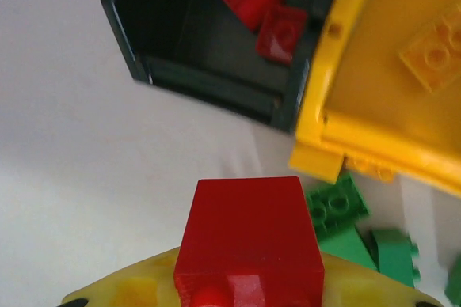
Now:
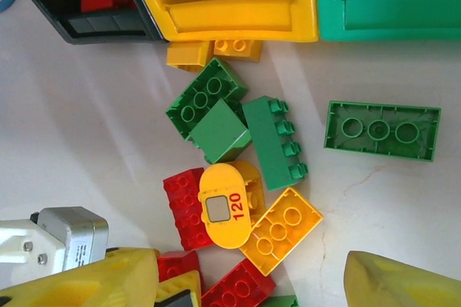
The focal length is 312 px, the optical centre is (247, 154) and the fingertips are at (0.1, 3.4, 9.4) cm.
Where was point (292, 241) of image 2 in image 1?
out of view
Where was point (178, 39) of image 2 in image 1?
[315, 144]
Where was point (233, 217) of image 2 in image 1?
out of view
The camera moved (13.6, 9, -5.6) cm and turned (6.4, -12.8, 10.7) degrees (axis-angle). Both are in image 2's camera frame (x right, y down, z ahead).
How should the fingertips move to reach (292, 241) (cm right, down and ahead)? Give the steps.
Same point in image 1: out of view, so can't triangulate
Depth by eye ≈ 22.0 cm
Right of the camera = (x − centre x) × depth / focal length = (292 − 247) × 22.0 / 312 = 3.2 cm
Down from the camera = (y − centre y) × depth / focal length = (241 − 154) × 22.0 / 312 = 6.1 cm
From the fingertips = (right, down, depth) − fingertips = (3.2, 6.1, 22.0) − (0.1, 3.4, 9.4) = (3.1, 2.7, 12.6) cm
Between the fingers? no
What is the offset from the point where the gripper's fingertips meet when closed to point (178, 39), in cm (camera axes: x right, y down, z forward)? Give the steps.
Same point in image 1: (315, 144)
Lens distortion: small
Without the rotation = (315, 144) rotated by (-6.4, 12.8, -10.7) degrees = (393, 159)
Shift in x = 393 − 178 = 215 px
Pixels from centre = 393 − 247 = 146 px
Depth = (focal length × move right − pixels from centre × move ahead) / shift = (312 × 13.6 − 146 × (-5.6)) / 215 = (4243.2 − (-817.6)) / 215 = 5060.8 / 215 = 23.5 cm
Right of the camera = (x − centre x) × depth / focal length = (178 − 247) × 23.5 / 312 = -5.2 cm
Down from the camera = (y − centre y) × depth / focal length = (39 − 154) × 23.5 / 312 = -8.7 cm
From the fingertips = (right, down, depth) − fingertips = (-5.2, -8.7, 23.5) − (0.1, 3.4, 9.4) = (-5.3, -12.1, 14.1) cm
Between the fingers? no
